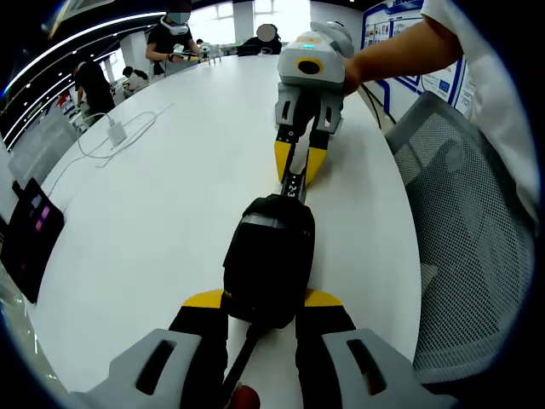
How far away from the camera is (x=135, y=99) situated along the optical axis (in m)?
0.627

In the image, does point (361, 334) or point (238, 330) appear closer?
point (361, 334)

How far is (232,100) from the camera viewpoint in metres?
0.409

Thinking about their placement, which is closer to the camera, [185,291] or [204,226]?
[185,291]

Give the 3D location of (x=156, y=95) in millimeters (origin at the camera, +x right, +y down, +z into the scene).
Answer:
(-501, -504, 578)

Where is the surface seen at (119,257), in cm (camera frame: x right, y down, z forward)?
(-18.4, 6.3, 16.2)

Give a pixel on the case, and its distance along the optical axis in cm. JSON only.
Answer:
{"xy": [268, 261], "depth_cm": 7.9}

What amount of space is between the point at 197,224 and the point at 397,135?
1.297 ft

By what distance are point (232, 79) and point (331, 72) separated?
59.7cm

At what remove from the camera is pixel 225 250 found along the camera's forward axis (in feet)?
0.571

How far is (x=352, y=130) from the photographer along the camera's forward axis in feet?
1.027

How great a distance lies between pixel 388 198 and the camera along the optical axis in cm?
21.0

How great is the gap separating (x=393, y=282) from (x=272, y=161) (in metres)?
0.220

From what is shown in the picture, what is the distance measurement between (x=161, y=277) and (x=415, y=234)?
0.307 meters

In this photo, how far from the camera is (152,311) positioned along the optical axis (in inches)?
5.13

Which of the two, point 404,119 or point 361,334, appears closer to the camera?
point 361,334

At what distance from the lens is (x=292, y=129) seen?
0.201 m

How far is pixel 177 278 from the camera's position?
154mm
